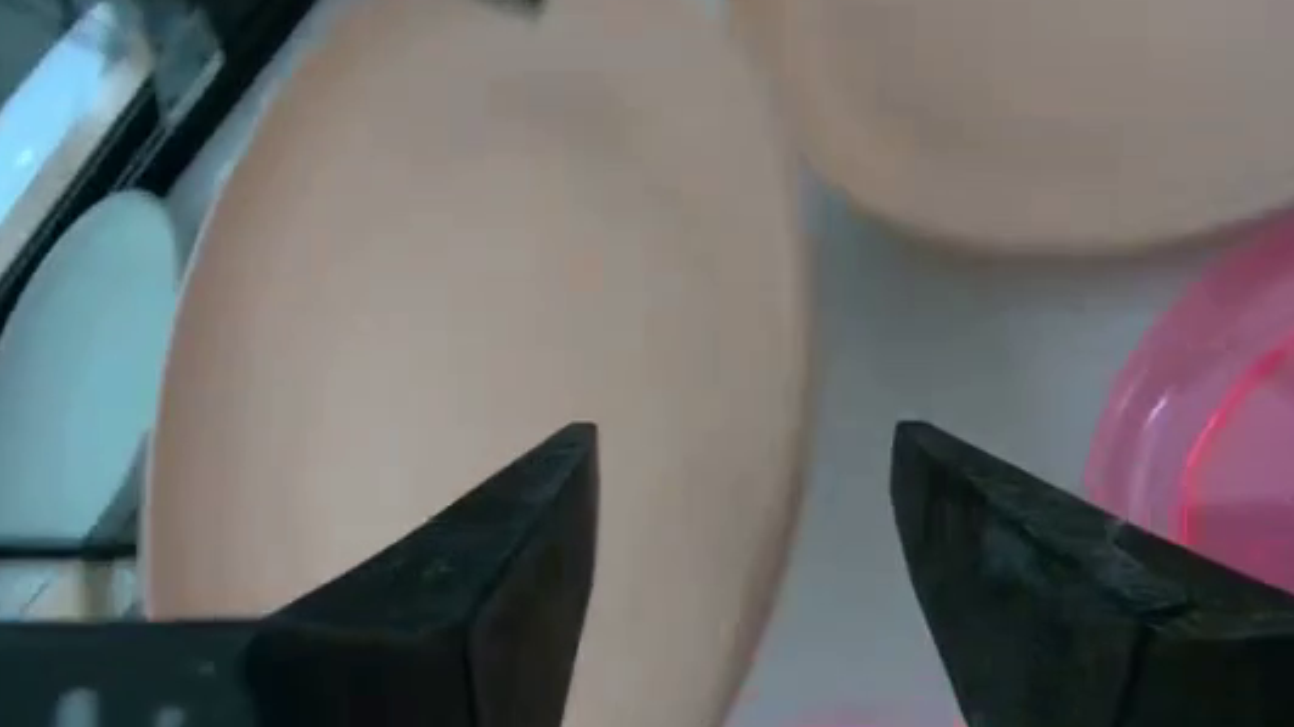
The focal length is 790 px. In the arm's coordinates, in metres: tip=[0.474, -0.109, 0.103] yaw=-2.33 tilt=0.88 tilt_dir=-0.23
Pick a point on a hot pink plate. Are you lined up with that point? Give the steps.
Hot pink plate: at (1278, 431)
Going straight down, the gripper lands at: (942, 536)
Gap right in the image ≈ 0.068 m
Gap up in the image ≈ 0.016 m
Image right, in the arm's axes = (cos(yaw), sin(yaw)) = (cos(-2.33), sin(-2.33)) = (-0.688, -0.725)
Image up, in the arm's axes = (-sin(yaw), cos(yaw)) = (0.725, -0.688)
Move = gap right × image right + gap up × image up = 0.068 × (-0.688, -0.725) + 0.016 × (0.725, -0.688) = (-0.035, -0.060) m
New position = tip + move = (0.474, -0.109) + (-0.035, -0.060) = (0.439, -0.169) m
Distance to move = √((-0.035)² + (-0.060)²) = 0.069 m
Lined up (within 0.02 m)? 0.069 ≥ 0.02, so no
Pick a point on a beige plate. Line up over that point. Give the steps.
Beige plate: at (1095, 64)
Going straight down, the gripper lands at: (942, 536)
Gap right in the image ≈ 0.052 m
Gap up in the image ≈ 0.109 m
Image right, in the arm's axes = (cos(yaw), sin(yaw)) = (cos(-2.33), sin(-2.33)) = (-0.688, -0.725)
Image up, in the arm's axes = (-sin(yaw), cos(yaw)) = (0.725, -0.688)
Move = gap right × image right + gap up × image up = 0.052 × (-0.688, -0.725) + 0.109 × (0.725, -0.688) = (0.043, -0.113) m
New position = tip + move = (0.474, -0.109) + (0.043, -0.113) = (0.517, -0.222) m
Distance to move = √(0.043² + (-0.113)²) = 0.121 m
Lined up before the move (within 0.02 m)? 0.121 ≥ 0.02, so no
